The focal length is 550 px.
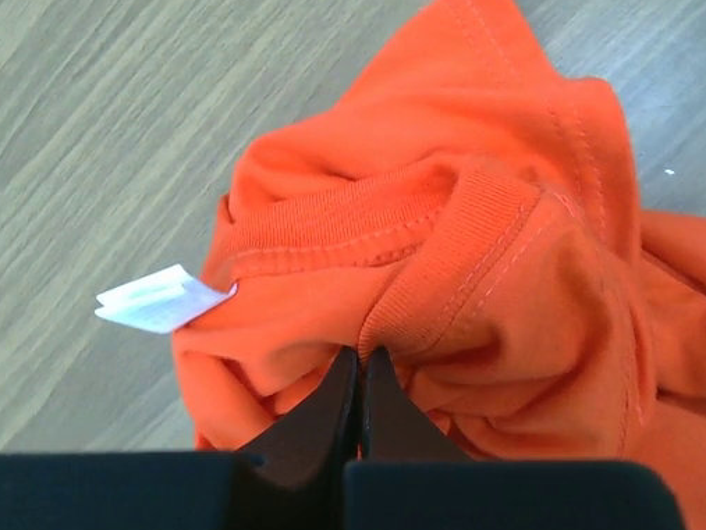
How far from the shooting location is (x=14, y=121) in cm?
24.1

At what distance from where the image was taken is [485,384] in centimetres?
13.6

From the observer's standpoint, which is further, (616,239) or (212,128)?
(212,128)

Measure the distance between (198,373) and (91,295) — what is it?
0.351 ft

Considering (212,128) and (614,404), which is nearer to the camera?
(614,404)

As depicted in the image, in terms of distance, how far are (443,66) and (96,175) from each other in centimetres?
14.8

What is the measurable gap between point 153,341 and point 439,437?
0.172 meters

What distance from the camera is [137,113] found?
0.744ft

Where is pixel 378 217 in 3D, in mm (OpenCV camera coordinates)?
(7, -12, 143)

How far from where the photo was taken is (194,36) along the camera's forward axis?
0.220m

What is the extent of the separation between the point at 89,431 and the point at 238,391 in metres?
0.123

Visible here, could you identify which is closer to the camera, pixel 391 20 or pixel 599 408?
pixel 599 408

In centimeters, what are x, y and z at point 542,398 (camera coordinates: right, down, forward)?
(4.8, 3.4, 13.3)

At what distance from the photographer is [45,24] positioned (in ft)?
0.777

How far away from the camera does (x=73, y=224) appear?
0.235 metres

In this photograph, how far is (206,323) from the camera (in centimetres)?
15.0

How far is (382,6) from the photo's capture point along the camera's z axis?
20.1cm

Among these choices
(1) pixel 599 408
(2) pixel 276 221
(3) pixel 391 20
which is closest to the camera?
(1) pixel 599 408

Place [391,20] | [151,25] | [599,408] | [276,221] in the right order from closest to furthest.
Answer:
[599,408] → [276,221] → [391,20] → [151,25]

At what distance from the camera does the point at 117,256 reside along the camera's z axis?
0.230 m

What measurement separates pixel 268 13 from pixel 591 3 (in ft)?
0.383

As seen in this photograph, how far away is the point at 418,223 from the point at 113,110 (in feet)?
0.506

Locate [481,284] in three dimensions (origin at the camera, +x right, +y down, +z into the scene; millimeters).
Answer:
(29, 5, 123)
